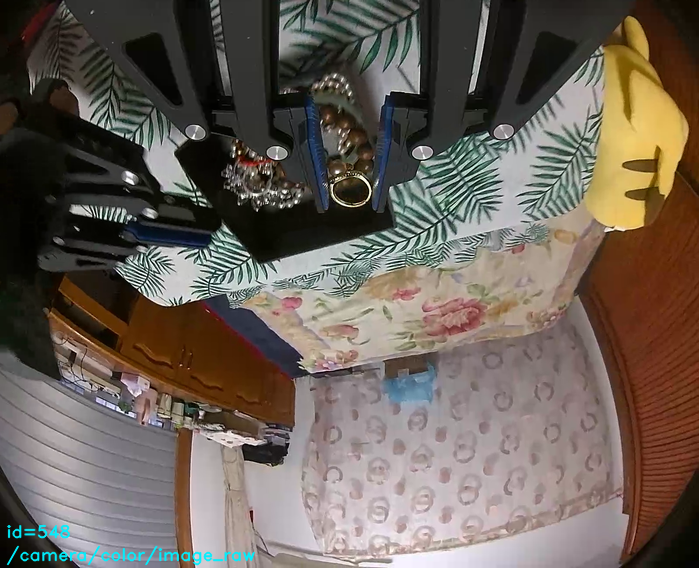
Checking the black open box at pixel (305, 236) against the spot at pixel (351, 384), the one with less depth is the black open box at pixel (305, 236).
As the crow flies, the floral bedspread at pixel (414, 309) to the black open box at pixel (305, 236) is eighty centimetres.
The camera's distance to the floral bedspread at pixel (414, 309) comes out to ninety-six centimetres.
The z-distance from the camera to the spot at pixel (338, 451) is one hundred sixty-eight centimetres.
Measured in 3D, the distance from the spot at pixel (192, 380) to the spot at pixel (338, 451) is one hundred eighteen centimetres.
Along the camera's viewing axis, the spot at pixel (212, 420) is one hundred thirty-four centimetres out.
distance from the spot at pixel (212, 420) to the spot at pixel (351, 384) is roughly one hundred nine centimetres
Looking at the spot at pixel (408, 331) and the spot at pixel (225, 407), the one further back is the spot at pixel (225, 407).
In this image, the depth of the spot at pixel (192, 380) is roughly one hundred twenty-two centimetres.
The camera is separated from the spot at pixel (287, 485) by one hundred sixty-one centimetres.
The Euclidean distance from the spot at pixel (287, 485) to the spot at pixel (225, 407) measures ninety-five centimetres.
